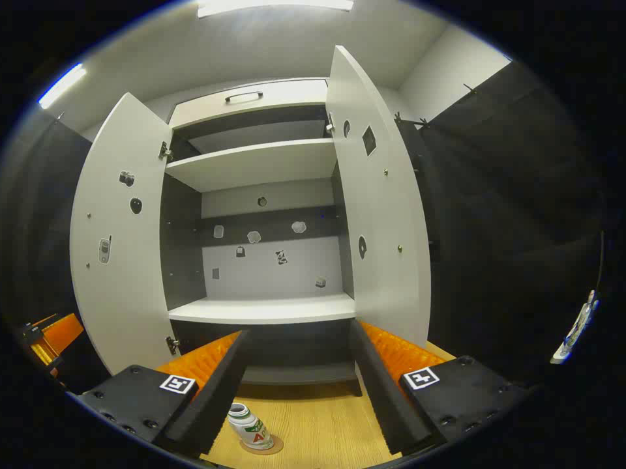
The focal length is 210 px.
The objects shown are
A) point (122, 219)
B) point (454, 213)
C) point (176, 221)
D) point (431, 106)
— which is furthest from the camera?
point (431, 106)

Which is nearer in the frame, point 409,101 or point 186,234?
point 186,234

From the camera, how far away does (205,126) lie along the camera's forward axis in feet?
1.674

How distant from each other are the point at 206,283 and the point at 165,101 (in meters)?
2.318

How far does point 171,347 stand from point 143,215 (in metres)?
0.396

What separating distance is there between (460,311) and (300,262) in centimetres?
93.2

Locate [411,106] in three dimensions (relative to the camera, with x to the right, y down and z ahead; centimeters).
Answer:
(112.8, -159.7, 170.1)

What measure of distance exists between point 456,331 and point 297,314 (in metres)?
1.014

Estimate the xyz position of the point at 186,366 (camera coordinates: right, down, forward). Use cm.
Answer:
(-6.7, 8.2, 7.6)

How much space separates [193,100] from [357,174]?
2.107ft

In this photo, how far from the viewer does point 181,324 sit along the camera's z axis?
0.461 metres

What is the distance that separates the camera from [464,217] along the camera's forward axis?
2.902 feet

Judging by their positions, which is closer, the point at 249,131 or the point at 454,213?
the point at 249,131

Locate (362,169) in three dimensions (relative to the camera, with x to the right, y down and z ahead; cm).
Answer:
(8.3, -12.0, 32.0)

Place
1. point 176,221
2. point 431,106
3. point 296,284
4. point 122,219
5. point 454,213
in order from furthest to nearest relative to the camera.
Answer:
point 431,106
point 454,213
point 296,284
point 176,221
point 122,219

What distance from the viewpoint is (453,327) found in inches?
34.11

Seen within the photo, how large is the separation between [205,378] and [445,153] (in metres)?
1.371

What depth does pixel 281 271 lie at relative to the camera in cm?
72.6

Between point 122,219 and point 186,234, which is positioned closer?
point 122,219

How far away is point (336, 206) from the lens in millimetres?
706

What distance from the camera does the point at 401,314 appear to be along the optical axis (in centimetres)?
21.7

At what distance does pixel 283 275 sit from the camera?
0.725 meters

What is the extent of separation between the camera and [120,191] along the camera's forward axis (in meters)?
0.287
